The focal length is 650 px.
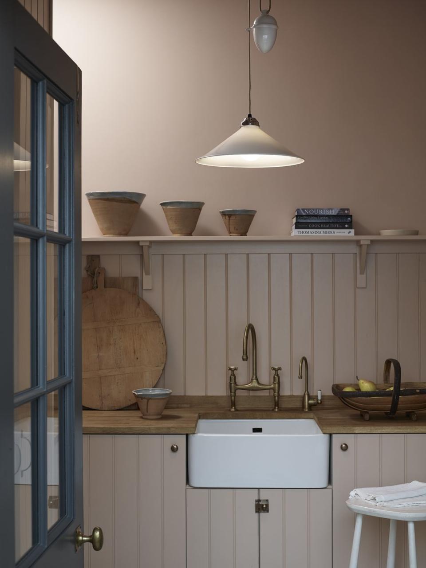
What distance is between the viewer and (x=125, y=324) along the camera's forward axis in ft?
10.4

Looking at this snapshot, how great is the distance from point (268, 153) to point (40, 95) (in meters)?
0.88

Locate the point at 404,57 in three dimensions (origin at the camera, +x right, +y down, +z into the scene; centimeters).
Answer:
(94, -111, 322)

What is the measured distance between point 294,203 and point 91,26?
4.36 feet

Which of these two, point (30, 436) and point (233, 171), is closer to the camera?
point (30, 436)

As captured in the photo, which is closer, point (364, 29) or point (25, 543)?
point (25, 543)

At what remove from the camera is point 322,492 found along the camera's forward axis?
2701mm

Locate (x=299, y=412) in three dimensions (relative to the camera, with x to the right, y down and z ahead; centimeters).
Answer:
(41, 61, 309)

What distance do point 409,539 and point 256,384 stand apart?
1058mm

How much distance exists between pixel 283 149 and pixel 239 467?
1361mm

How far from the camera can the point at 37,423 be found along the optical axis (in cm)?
133

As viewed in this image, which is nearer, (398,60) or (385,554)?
(385,554)

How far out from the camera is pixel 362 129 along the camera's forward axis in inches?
127

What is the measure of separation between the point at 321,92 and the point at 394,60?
386mm

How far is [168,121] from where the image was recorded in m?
3.25

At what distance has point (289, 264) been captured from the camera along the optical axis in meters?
3.22

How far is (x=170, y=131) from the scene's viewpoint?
325 centimetres

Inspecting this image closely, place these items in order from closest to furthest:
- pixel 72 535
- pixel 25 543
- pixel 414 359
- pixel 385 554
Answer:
1. pixel 25 543
2. pixel 72 535
3. pixel 385 554
4. pixel 414 359

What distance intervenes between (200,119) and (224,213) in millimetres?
532

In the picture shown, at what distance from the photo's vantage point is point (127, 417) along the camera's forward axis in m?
2.96

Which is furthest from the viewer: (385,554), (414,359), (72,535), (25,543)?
(414,359)

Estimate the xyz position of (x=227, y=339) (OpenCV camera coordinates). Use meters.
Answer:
(0.07, 0.28, 3.22)

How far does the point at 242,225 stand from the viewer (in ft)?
10.1
